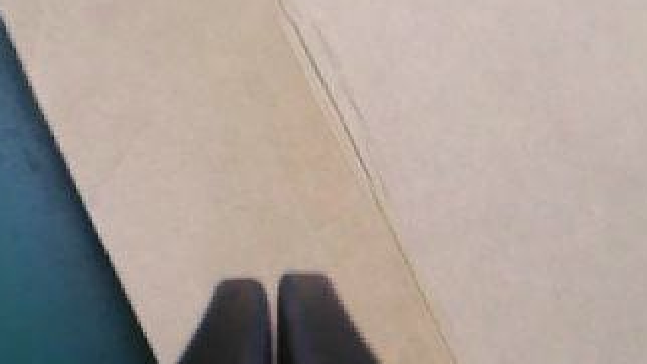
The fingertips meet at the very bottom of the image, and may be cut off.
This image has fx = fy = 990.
distance, fingertips to the box at 535,59 (mm): 257
